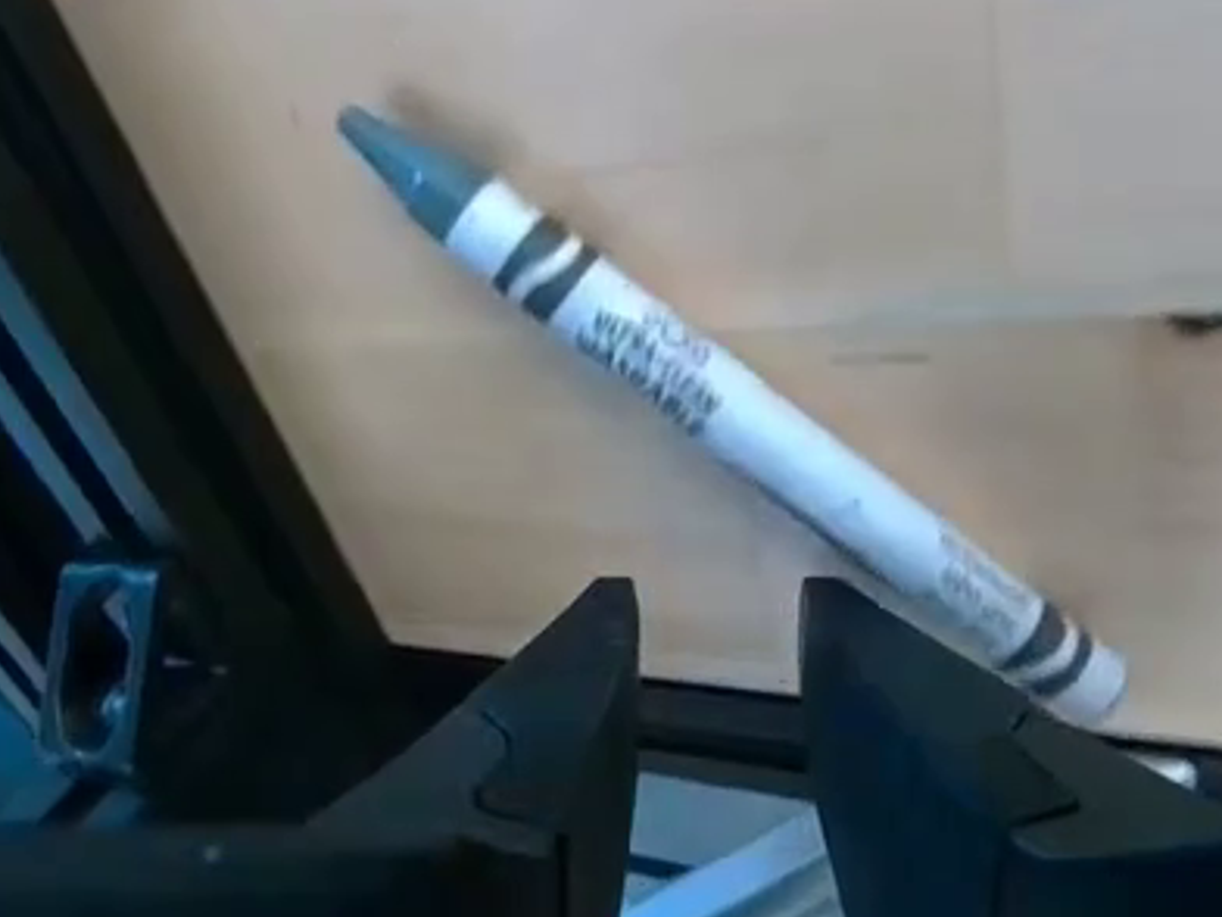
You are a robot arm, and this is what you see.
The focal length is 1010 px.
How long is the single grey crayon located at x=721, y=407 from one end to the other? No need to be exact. About 4 in.
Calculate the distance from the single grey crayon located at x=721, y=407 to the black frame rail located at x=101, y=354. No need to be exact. About 3 in.
